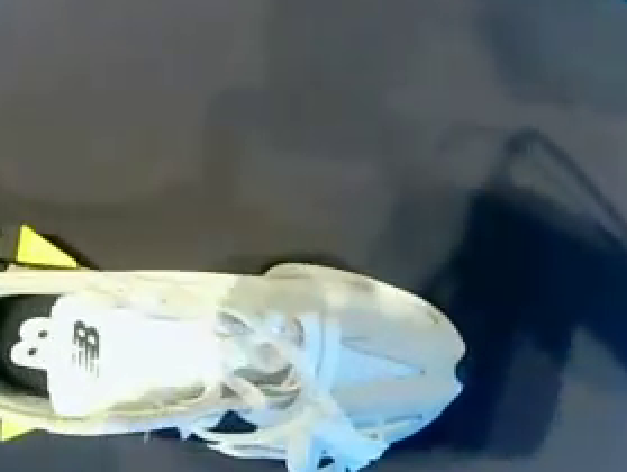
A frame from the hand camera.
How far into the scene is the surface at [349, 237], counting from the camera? roughly 0.294 m
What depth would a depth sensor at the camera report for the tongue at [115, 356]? roughly 0.175 m
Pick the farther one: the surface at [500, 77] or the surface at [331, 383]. the surface at [500, 77]
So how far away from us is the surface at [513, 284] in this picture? roughly 0.305 m
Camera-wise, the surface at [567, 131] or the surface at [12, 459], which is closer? the surface at [12, 459]
